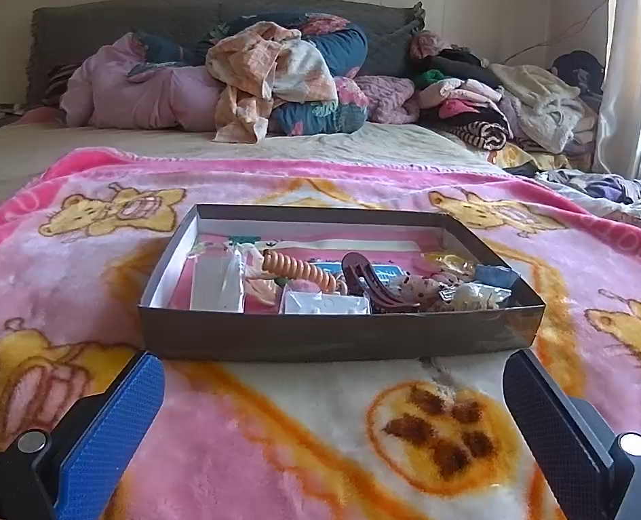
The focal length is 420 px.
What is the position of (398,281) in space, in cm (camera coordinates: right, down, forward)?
(7.2, 2.0, 38.3)

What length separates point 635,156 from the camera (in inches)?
57.08

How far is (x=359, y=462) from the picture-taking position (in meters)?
0.205

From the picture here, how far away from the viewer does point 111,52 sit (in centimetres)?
161.3

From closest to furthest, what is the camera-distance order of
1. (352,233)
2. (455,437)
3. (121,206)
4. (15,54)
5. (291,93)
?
(455,437) < (352,233) < (121,206) < (291,93) < (15,54)

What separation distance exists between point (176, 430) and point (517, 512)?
7.54 inches

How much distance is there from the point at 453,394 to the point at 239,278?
0.177 metres

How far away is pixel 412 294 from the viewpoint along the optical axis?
0.357 m

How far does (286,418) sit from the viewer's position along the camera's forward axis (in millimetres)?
233

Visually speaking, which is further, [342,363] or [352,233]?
[352,233]

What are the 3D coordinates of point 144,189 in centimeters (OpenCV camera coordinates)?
(-27.8, -10.9, 61.2)

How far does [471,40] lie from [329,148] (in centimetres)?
175.4

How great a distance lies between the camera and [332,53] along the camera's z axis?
4.422 feet

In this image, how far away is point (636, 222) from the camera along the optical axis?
1149 mm

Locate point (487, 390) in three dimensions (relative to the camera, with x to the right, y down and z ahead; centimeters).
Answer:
(11.3, 9.0, 26.0)

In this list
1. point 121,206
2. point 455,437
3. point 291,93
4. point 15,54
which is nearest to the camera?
point 455,437

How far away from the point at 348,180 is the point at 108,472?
2.209 feet

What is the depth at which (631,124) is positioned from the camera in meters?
1.439

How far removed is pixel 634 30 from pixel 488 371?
1.974 meters

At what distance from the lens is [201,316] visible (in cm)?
26.0

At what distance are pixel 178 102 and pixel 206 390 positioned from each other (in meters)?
1.181

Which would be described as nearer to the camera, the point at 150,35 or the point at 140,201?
the point at 140,201

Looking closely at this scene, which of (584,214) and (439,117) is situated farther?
(439,117)
